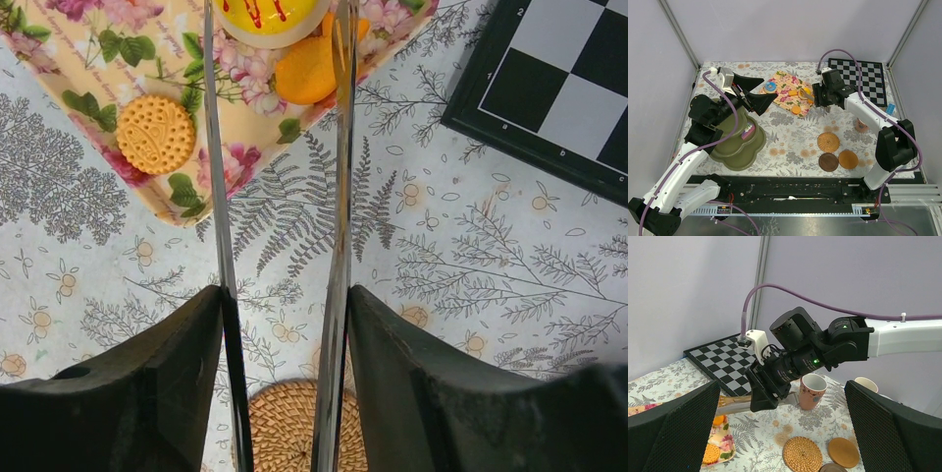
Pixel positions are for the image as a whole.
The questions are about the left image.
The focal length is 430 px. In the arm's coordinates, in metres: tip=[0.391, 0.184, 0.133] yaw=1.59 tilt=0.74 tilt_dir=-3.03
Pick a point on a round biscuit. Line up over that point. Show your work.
Round biscuit: pixel (154, 133)
Spot straight below the gripper: (304, 242)
Offset right in the picture ~ -0.090 m
Offset up in the picture ~ 0.070 m
Picture right, in the arm's axes = (cos(yaw), sin(yaw)) = (cos(1.59), sin(1.59)) = (-0.019, 1.000)
Picture up, in the arm's axes = (-sin(yaw), cos(yaw)) = (-1.000, -0.019)
Move = offset right * picture right + offset up * picture up = -0.090 * (-0.019, 1.000) + 0.070 * (-1.000, -0.019) = (-0.068, -0.091) m
Target = tip + move = (0.391, 0.184) + (-0.068, -0.091) = (0.323, 0.093) m
Length of the move = sqrt((-0.068)**2 + (-0.091)**2) = 0.114 m
Lined up to begin with (within 0.02 m)? 0.114 >= 0.02, so no
